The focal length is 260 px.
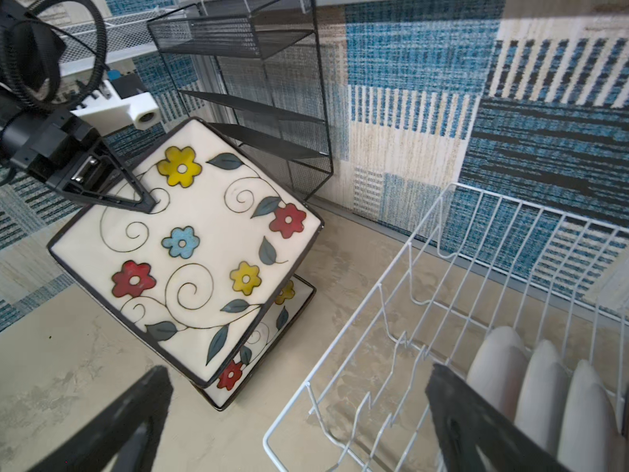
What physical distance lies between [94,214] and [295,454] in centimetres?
34.8

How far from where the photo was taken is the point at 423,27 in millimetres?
371

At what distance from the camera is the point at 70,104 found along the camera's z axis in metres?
0.255

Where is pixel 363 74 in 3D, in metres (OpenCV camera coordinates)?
(0.083, -0.259, 0.459)

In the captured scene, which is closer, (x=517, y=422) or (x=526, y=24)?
(x=517, y=422)

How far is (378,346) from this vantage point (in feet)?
1.343

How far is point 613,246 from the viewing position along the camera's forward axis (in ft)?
1.247

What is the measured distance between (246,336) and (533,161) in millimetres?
434

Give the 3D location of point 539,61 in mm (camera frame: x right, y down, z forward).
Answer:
(261, -190, 323)

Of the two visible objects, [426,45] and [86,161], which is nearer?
[86,161]

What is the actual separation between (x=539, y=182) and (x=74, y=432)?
74.2 centimetres

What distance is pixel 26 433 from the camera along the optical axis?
1.203 ft

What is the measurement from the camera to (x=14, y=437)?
365 mm

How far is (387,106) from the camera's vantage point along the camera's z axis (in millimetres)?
466

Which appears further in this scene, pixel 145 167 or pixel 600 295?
pixel 600 295

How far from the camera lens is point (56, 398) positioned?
397 mm

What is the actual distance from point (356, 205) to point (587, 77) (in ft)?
1.296

